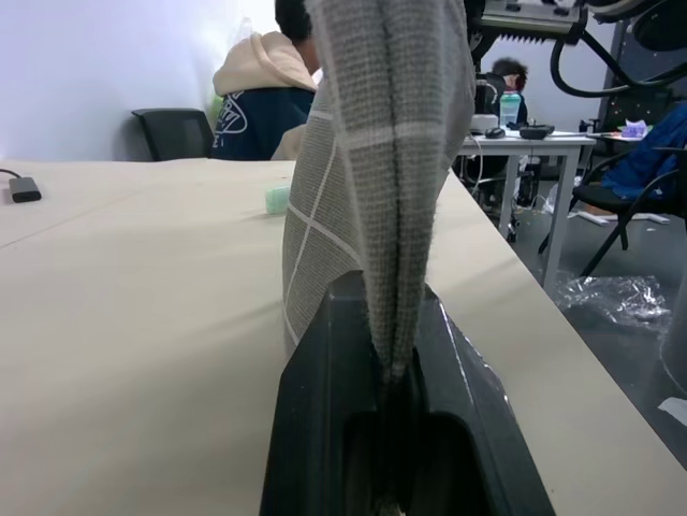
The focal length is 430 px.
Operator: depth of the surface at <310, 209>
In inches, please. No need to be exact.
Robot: About 5 in.
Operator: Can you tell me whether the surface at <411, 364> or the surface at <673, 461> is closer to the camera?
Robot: The surface at <411, 364>.
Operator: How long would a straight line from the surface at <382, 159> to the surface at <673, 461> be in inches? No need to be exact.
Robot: About 6 in.
